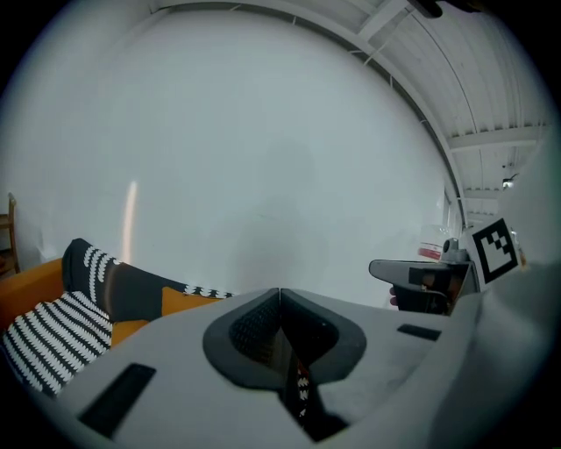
Prompt: What depth does the camera see the spot at pixel (x=266, y=181) at?
Response: Estimated at 52.9 cm.

Prompt: Estimate depth: the spot at pixel (x=395, y=205).
Response: Approximately 79.0 cm.

Prompt: I'd like to know which is nearer the camera: the spot at pixel (x=372, y=181) or the spot at pixel (x=252, y=209).
Response: The nearer one is the spot at pixel (x=252, y=209).

